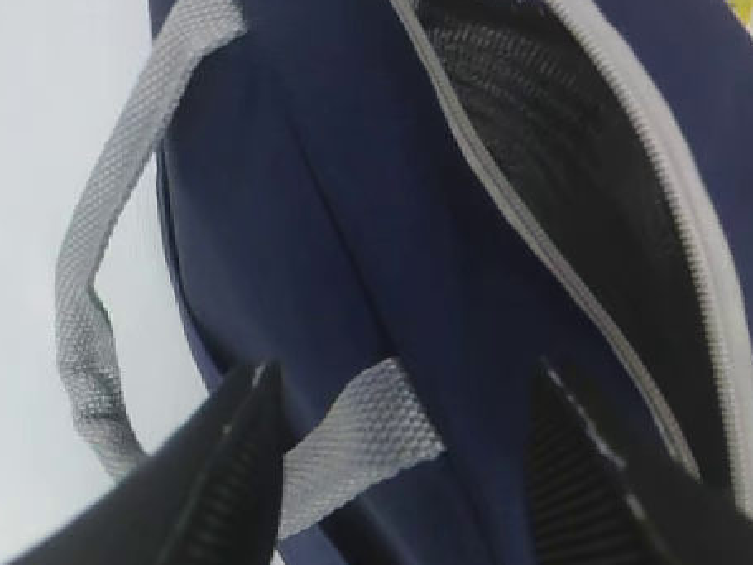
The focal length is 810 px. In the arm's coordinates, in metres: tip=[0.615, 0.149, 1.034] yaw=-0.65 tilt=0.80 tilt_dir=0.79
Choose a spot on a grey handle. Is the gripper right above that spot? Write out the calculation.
Grey handle: at (356, 438)
Where the gripper would land: (381, 472)
Error right in the picture ≈ -0.004 m
Error up in the picture ≈ 0.007 m
Picture right, in the arm's axes = (cos(yaw), sin(yaw)) = (cos(-0.65), sin(-0.65)) = (0.796, -0.605)
Picture up, in the arm's axes = (-sin(yaw), cos(yaw)) = (0.605, 0.796)
Move = error right * picture right + error up * picture up = -0.004 * (0.796, -0.605) + 0.007 * (0.605, 0.796) = (0.001, 0.008) m
New position = tip + move = (0.615, 0.149) + (0.001, 0.008) = (0.616, 0.157) m
Length of the move = sqrt(0.001^2 + 0.008^2) = 0.008 m
Lined up (within 0.02 m)? 0.008 < 0.02, so yes
